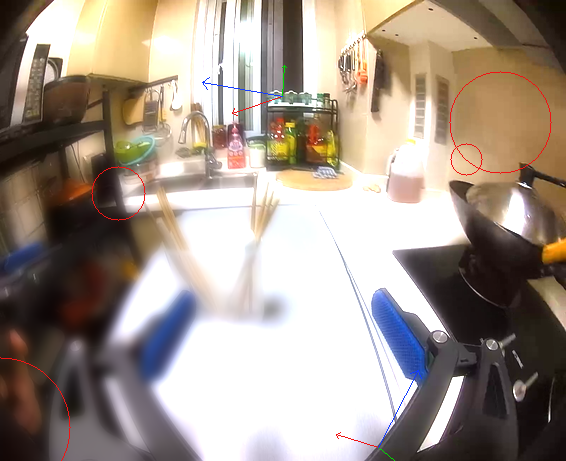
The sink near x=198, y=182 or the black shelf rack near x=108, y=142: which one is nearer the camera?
the black shelf rack
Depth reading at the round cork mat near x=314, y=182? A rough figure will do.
approximately 88 centimeters
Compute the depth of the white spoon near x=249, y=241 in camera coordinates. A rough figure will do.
approximately 28 centimeters
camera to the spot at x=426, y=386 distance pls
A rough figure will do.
approximately 4 centimeters
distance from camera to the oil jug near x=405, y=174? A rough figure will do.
approximately 68 centimeters
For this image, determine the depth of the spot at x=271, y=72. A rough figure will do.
approximately 109 centimeters
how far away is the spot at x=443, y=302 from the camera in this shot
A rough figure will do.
approximately 29 centimeters
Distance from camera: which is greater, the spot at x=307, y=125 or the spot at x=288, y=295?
the spot at x=307, y=125
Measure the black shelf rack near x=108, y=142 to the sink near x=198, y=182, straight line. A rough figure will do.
approximately 55 centimeters
